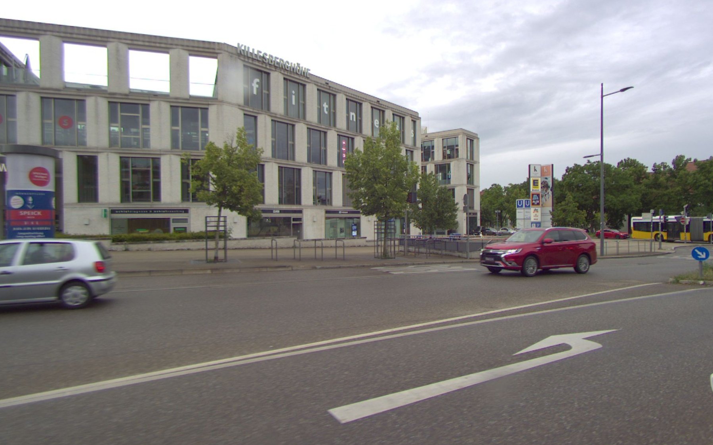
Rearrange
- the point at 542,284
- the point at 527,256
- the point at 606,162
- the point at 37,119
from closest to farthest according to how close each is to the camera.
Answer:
the point at 542,284, the point at 527,256, the point at 37,119, the point at 606,162

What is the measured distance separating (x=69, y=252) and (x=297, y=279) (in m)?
5.85

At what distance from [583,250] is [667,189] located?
69095mm

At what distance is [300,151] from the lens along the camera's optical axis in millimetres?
37047

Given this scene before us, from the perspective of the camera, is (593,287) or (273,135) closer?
(593,287)

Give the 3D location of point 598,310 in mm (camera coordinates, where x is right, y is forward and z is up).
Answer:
(4306, 6990, -1501)

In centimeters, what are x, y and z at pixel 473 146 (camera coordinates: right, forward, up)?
(1961, 6574, 1237)

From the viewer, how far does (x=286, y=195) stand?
3662cm

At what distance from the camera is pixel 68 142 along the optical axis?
28.1 meters

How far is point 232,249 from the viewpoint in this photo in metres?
21.4

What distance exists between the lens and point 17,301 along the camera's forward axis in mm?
7397

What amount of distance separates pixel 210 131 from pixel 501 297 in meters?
28.0

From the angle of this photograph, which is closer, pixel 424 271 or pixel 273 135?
pixel 424 271

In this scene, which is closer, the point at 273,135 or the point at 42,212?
the point at 42,212

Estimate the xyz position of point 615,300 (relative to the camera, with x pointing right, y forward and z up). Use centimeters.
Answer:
(521, 791, -151)

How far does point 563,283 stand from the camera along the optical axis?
34.9ft

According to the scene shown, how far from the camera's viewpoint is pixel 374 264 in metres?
16.6

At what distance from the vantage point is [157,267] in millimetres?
13459

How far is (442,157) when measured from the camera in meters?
63.7

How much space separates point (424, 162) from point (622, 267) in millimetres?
51513

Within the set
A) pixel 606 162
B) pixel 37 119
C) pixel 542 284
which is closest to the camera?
pixel 542 284

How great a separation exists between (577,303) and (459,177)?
56434 mm

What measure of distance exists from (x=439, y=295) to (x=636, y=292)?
4523mm
